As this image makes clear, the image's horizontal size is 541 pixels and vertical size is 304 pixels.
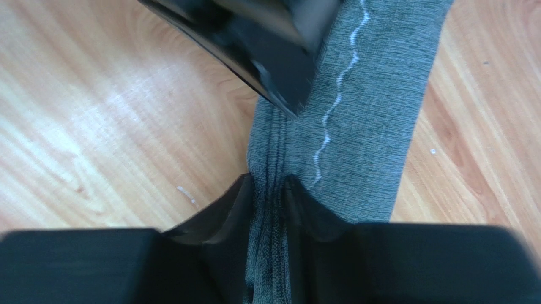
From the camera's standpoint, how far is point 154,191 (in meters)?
0.144

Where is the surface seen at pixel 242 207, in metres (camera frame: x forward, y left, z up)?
(0.120, 0.011, -0.025)

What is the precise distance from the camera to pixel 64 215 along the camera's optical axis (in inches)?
5.40

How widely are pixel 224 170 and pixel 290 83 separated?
0.216 ft

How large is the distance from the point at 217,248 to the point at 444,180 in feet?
0.564

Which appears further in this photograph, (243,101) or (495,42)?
(495,42)

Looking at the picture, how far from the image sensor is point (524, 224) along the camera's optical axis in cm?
19.9

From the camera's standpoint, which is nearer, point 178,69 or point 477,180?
point 178,69

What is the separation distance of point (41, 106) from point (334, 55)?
0.144 meters

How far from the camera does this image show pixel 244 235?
0.127m

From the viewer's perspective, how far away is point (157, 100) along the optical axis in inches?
5.41

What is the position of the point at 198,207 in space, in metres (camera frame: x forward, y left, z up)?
(0.150, 0.038, -0.031)

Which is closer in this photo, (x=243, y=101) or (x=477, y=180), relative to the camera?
(x=243, y=101)

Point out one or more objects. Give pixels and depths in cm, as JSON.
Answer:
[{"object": "dark grey napkin", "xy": [362, 107], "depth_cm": 14.6}]

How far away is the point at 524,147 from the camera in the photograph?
188 mm

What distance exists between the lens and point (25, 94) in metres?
0.126

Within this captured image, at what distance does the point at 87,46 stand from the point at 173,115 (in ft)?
0.164

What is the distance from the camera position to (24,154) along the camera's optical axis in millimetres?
129
